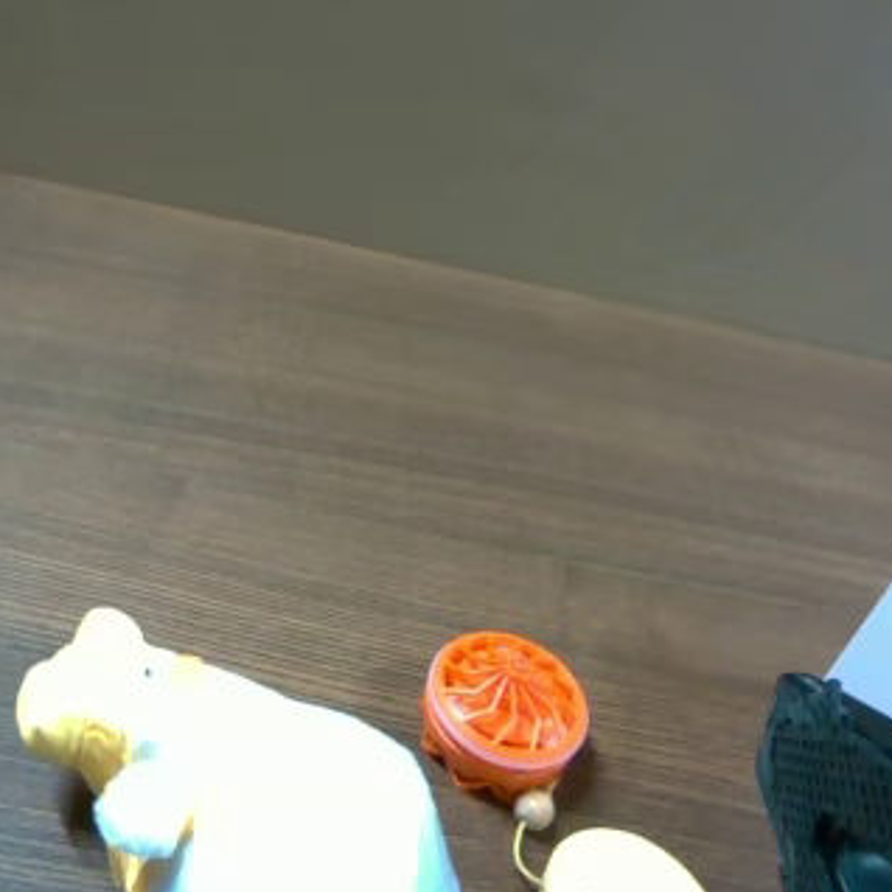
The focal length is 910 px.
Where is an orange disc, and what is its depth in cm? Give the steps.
Pixel: (506, 711)
Endpoints: (423, 691), (581, 740)
Span in pixels = √((581 − 423)² + (740 − 691)²) = 165 px
Actual span ≈ 5.1 cm
Depth = focal length × actual span ÷ span in pixels = 910 × 5.1 ÷ 165 = 28.1 cm
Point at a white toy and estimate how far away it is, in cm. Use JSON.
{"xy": [262, 798], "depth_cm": 19.6}
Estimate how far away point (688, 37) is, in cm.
52.9
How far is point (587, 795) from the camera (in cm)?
29.1
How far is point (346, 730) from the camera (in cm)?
21.5
